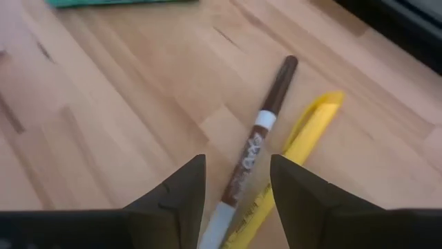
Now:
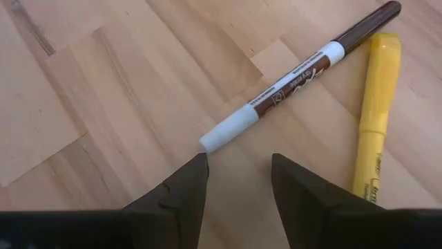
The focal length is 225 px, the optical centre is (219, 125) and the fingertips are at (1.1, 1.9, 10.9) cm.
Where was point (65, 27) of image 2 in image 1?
[35, 108]
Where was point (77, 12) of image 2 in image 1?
[47, 95]
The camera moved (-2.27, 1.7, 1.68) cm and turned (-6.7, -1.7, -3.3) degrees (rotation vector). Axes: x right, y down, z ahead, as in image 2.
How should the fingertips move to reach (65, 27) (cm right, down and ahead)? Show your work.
In image 1: (35, 108)
Lens distortion: small
With the camera's turn undone = (35, 108) rotated by (6.7, 1.7, 3.3) degrees = (45, 72)
Shift in y = 72 - 27 = 45 px
Pixels from centre = 72 - 125 = -53 px
Depth = (focal length * move down - pixels from centre * move ahead) / shift = (225 * 1.7 - (-53) * 1.68) / 45 = (382.5 - (-89.04)) / 45 = 471.54 / 45 = 10.5 cm
Right of the camera: about -7.3 cm
Down from the camera: about -4.7 cm
From the fingertips = (right, down, depth) - fingertips = (-7.3, -4.7, 10.5) - (1.1, 1.9, 10.9) = (-8.4, -6.6, -0.4) cm
Is that point where the fingertips would close? no
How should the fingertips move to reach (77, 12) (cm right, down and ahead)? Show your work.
In image 1: (47, 95)
Lens distortion: small
With the camera's turn undone = (47, 95) rotated by (6.7, 1.7, 3.3) degrees = (56, 59)
Shift in y = 59 - 12 = 47 px
Pixels from centre = 59 - 125 = -66 px
Depth = (focal length * move down - pixels from centre * move ahead) / shift = (225 * 1.7 - (-66) * 1.68) / 47 = (382.5 - (-110.88)) / 47 = 493.38 / 47 = 10.5 cm
Right of the camera = (x - centre x) * depth / focal length = (77 - 219) * 10.5 / 225 = -6.6 cm
Down from the camera = (y - centre y) * depth / focal length = (12 - 125) * 10.5 / 225 = -5.3 cm
From the fingertips = (right, down, depth) - fingertips = (-6.6, -5.3, 10.5) - (1.1, 1.9, 10.9) = (-7.7, -7.2, -0.4) cm
Is that point where the fingertips would close? no
